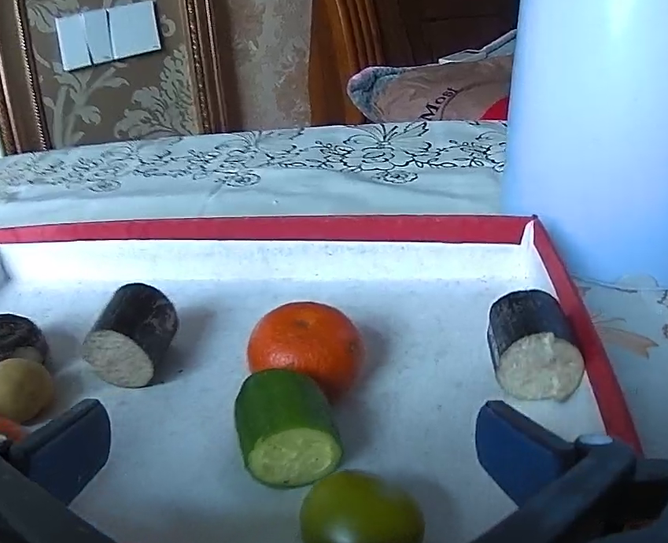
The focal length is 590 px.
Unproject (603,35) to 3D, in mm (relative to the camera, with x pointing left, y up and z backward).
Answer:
(-137, 117, -255)

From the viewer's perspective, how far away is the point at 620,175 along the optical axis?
274 millimetres

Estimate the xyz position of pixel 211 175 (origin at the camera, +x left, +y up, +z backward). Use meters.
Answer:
(0.099, 0.078, -0.466)

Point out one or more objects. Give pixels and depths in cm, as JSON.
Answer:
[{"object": "red-rimmed white tray", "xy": [263, 230], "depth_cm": 30.2}]

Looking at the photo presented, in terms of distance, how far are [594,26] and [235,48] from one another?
94.1 cm

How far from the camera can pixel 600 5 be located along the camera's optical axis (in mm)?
249

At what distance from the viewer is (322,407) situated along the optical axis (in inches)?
7.39

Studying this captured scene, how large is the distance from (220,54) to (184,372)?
36.47 inches

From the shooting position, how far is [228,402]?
23.0cm

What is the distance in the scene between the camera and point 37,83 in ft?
2.670

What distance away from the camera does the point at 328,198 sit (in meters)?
0.410

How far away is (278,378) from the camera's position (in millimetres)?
194

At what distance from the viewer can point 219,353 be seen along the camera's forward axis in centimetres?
25.7

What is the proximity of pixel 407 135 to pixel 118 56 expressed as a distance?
60.4 centimetres

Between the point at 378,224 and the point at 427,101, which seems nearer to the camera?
the point at 378,224

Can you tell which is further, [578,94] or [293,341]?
[578,94]

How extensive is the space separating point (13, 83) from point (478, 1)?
3.533 ft

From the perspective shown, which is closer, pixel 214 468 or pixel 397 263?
pixel 214 468
